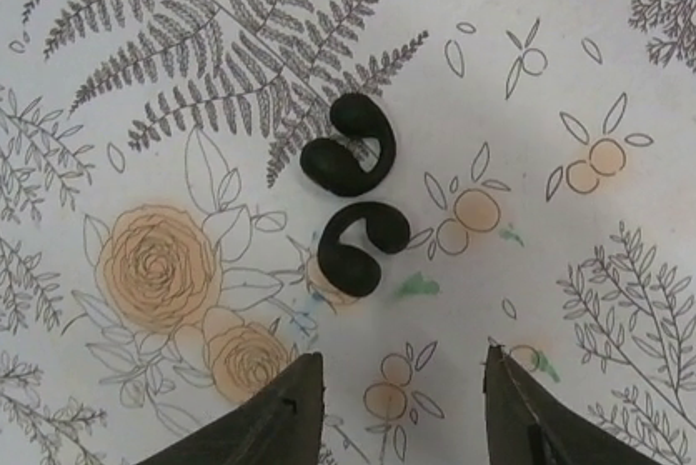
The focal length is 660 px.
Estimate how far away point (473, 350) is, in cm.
18.5
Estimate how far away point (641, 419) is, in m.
0.179
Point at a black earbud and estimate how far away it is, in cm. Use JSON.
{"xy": [352, 270], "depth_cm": 17.7}
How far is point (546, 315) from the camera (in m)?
0.180
